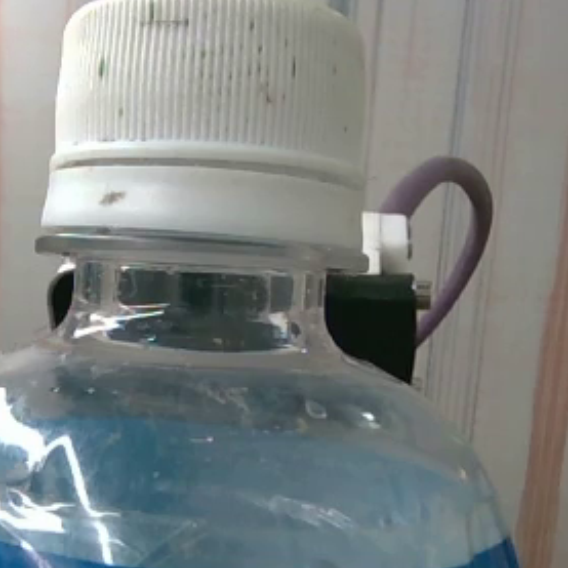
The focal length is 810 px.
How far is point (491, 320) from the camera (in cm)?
72.3
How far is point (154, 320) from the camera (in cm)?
7.1
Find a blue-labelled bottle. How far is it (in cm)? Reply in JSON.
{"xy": [185, 566], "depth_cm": 5.1}
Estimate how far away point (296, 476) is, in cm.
5.7
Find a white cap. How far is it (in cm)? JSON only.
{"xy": [208, 101], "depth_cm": 6.8}
